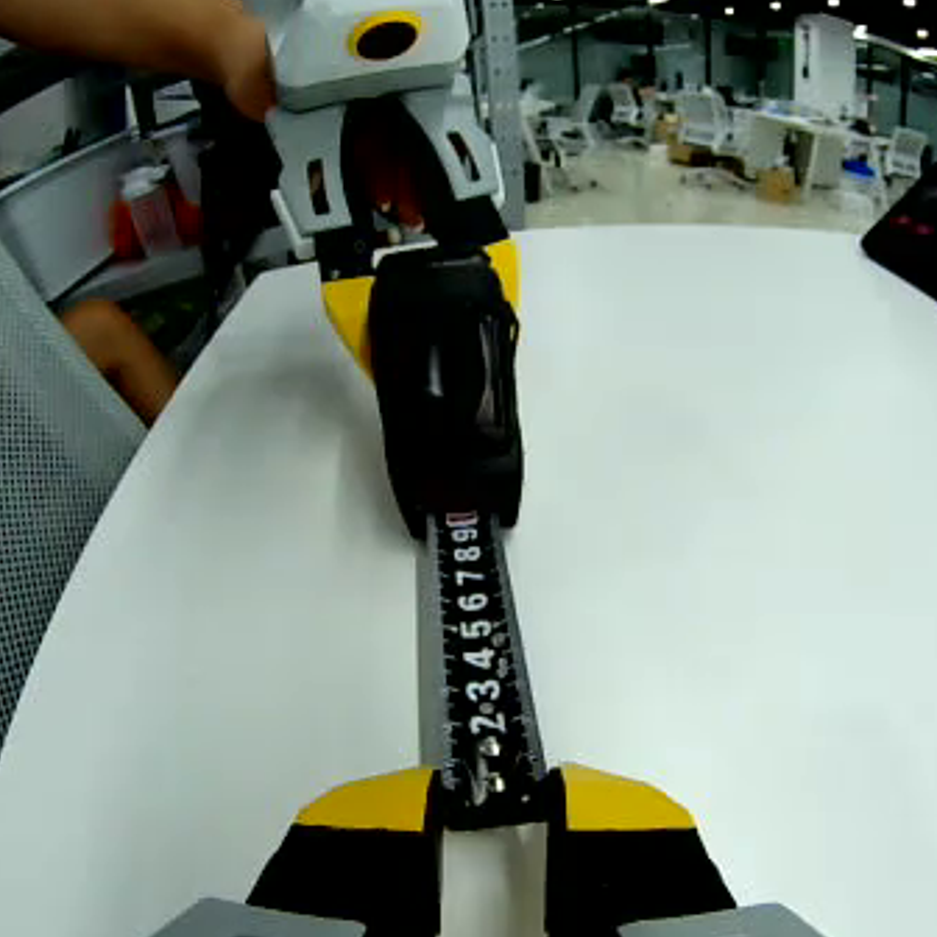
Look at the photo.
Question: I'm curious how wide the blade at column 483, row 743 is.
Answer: 1.0in

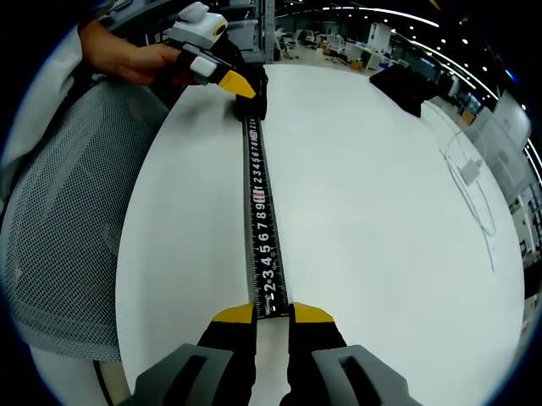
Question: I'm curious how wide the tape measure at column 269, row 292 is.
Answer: 0.9in

